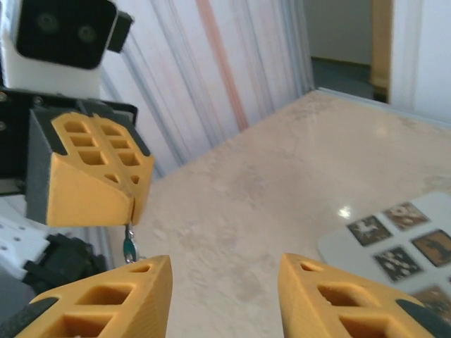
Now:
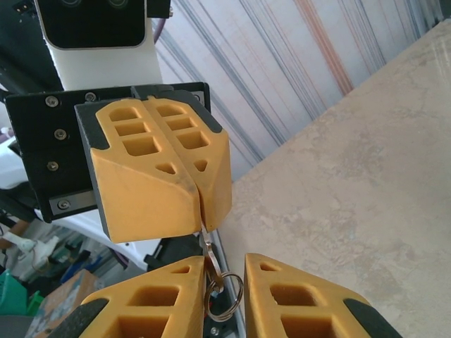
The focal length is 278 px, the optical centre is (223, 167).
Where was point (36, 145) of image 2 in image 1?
moved
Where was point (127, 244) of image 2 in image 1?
[5, 248]
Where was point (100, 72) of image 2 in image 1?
[46, 78]
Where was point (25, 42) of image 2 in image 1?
moved
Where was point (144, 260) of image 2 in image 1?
[24, 267]
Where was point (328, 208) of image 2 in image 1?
[216, 224]
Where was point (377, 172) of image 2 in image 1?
[257, 198]
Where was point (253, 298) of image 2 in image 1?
on the gripper
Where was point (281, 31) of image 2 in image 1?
[195, 65]
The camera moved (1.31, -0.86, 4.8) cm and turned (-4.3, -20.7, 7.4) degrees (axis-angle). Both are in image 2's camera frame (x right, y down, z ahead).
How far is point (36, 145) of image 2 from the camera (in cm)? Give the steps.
Match in image 1: it moved, so can't triangulate
Depth ≈ 12.6 cm
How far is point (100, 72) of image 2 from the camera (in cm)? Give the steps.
Match in image 1: (46, 78)
Lens distortion: small
Corrected for the turn = (46, 78) rotated by (4.3, 20.7, -7.4) degrees = (153, 84)
Parallax in x = 153 − 100 = 53 px
Pixels from centre = 153 − 223 = -70 px
Depth = (focal length × move right − pixels from centre × move ahead) ÷ parallax = (278 × 1.31 − (-70) × 4.8) ÷ 53 = (364.18 − (-336)) ÷ 53 = 700.18 ÷ 53 = 13.2 cm
